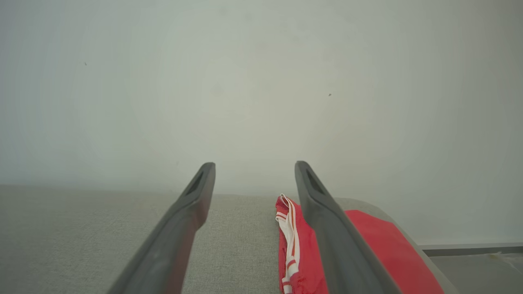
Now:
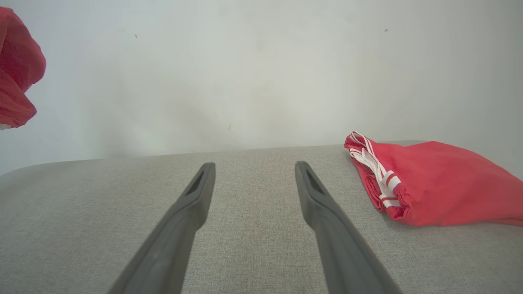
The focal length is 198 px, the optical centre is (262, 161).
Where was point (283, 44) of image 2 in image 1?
[235, 94]
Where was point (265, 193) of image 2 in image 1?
hidden
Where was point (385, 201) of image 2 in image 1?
[285, 285]
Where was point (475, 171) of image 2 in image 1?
[379, 255]
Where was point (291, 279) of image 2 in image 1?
out of view
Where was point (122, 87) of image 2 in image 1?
[63, 109]
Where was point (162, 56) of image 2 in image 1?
[109, 86]
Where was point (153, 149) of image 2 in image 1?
[91, 176]
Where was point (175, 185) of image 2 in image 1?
[84, 239]
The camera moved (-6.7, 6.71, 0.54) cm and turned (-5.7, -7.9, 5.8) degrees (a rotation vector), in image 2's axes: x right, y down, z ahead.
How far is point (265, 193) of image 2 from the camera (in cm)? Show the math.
Same point in image 1: hidden, so can't triangulate
Depth ≈ 27.0 cm
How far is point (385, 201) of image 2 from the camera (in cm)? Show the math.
Same point in image 1: (285, 285)
Lens distortion: small
With the camera's turn undone = (285, 285) rotated by (5.7, 7.9, -5.8) degrees = (323, 258)
Shift in x = 323 - 385 = -62 px
Pixels from centre = 323 - 262 = 61 px
Depth = (focal length * move right - pixels from centre * move ahead) / shift = (198 * (-6.7) - 61 * 0.54) / (-62) = (-1326.6 - 32.94) / (-62) = -1359.54 / (-62) = 21.9 cm
